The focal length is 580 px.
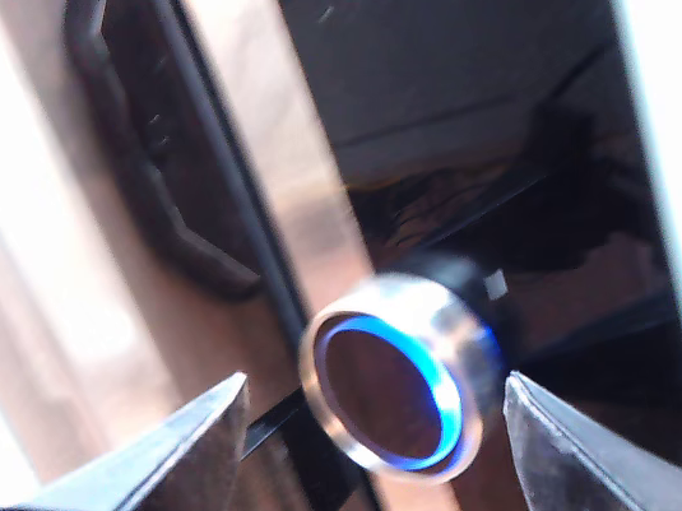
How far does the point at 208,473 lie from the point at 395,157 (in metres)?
0.081

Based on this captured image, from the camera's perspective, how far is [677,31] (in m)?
0.097

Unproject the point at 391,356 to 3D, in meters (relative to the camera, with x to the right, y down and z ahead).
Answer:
(0.013, 0.025, 0.145)

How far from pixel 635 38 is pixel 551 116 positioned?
0.79 inches

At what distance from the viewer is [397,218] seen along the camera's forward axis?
148mm

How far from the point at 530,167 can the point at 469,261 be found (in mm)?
29

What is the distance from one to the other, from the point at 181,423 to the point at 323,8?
0.096 meters

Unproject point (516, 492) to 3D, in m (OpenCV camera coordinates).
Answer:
(0.048, 0.065, 0.157)

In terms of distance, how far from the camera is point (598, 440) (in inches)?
3.75

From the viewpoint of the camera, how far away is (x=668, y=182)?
4.21 inches

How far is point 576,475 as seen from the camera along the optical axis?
94 millimetres

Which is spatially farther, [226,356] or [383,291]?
[226,356]

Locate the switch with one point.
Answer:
(391, 388)

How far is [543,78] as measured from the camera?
11.4 centimetres

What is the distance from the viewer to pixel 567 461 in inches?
3.80

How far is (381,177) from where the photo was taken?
0.478 ft

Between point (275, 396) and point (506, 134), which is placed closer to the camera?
point (506, 134)
